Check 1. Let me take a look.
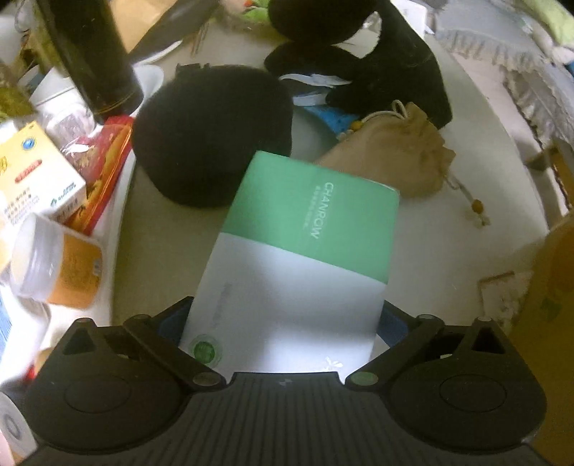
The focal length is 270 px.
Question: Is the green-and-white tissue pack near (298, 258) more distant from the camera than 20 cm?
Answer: No.

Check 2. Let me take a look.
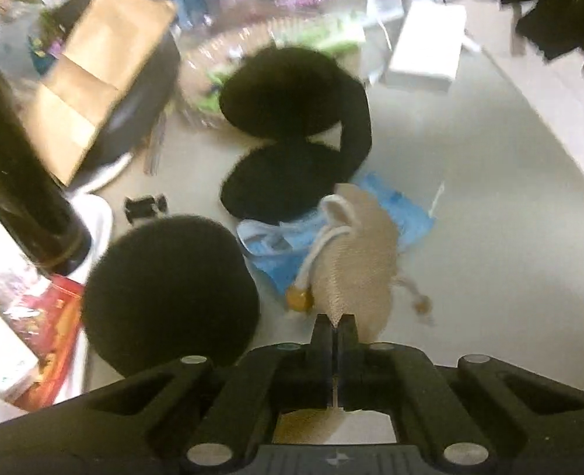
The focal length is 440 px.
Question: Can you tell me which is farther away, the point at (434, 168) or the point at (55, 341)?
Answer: The point at (434, 168).

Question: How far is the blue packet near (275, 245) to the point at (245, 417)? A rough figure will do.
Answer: Around 25 cm.

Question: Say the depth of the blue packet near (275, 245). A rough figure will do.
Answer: Around 32 cm.

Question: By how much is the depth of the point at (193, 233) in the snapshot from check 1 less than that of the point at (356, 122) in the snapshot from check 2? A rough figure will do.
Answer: 10 cm.

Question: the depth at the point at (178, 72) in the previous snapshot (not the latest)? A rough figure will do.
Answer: Around 25 cm.

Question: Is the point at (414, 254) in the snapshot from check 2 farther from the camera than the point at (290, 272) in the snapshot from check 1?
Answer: Yes.

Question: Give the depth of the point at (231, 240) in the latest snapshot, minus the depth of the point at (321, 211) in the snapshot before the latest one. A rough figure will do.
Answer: 17 cm.

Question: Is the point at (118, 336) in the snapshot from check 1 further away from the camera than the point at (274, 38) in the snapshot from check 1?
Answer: No.

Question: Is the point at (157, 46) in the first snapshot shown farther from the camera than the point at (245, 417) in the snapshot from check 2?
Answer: Yes.

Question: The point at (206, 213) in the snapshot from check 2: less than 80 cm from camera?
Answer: Yes.

